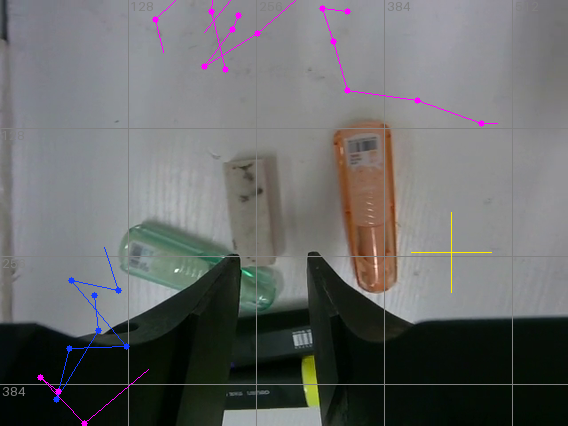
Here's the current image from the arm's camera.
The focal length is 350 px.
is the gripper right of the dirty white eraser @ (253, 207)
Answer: yep
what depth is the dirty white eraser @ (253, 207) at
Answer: 17.5 cm
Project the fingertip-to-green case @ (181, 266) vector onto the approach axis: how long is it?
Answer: 1.5 cm
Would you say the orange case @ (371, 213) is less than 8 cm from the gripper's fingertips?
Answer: yep
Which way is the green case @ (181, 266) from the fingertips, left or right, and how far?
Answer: 4.8 cm to the left
